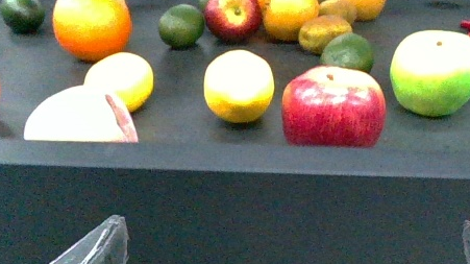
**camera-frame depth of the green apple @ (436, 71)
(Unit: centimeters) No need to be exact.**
38

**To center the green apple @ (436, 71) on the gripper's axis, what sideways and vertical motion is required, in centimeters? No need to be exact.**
15 right, then 7 down

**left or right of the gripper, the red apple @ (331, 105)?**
right

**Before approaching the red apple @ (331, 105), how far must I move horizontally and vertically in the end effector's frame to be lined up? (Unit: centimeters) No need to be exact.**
4 right, then 6 down

